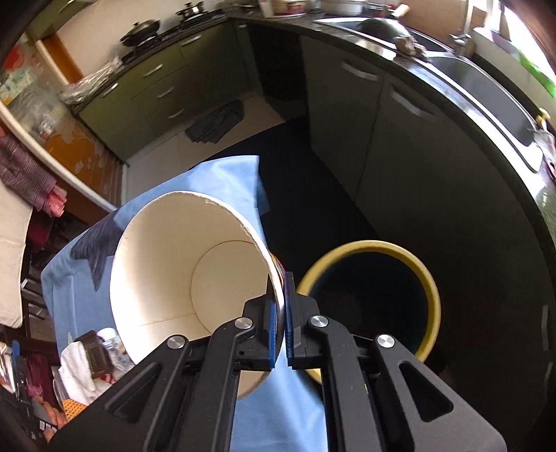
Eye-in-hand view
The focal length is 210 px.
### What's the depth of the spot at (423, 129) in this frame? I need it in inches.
roughly 14.4 inches

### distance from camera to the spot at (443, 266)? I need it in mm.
roughly 507 millimeters

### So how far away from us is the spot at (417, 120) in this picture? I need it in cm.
roughly 36.8 centimeters

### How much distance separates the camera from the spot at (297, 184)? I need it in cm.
roughly 109.8 centimeters

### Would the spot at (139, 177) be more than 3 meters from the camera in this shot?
no

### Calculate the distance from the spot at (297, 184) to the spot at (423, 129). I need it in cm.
roughly 76.7 centimeters

